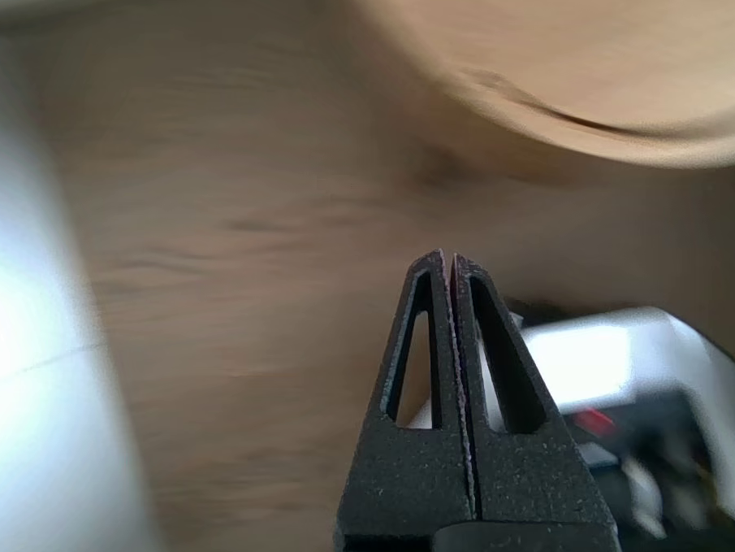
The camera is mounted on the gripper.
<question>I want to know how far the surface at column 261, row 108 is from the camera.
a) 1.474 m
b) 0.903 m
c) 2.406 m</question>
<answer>b</answer>
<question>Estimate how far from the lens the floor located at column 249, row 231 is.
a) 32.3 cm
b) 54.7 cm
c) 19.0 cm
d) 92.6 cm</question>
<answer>d</answer>
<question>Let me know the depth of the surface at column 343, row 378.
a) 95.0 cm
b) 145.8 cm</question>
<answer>a</answer>
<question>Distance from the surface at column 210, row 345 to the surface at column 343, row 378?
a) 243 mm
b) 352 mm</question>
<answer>a</answer>
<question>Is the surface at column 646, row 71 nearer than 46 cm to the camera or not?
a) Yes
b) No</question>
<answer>a</answer>
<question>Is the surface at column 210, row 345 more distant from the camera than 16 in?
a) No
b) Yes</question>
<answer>b</answer>
